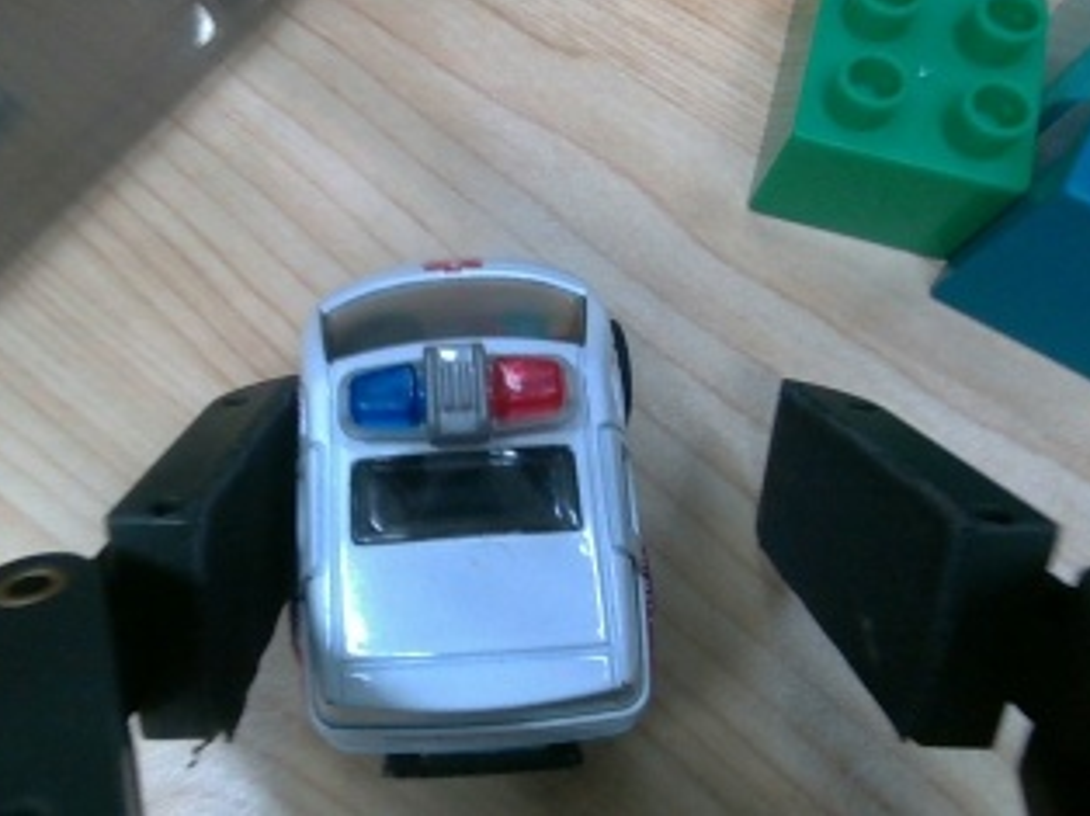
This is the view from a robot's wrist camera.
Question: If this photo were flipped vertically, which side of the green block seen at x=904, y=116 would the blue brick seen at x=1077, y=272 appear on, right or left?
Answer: right

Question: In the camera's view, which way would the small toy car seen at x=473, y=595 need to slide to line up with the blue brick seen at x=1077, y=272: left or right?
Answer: right

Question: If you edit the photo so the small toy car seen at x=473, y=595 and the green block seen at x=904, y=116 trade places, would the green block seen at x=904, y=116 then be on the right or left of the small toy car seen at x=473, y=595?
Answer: left

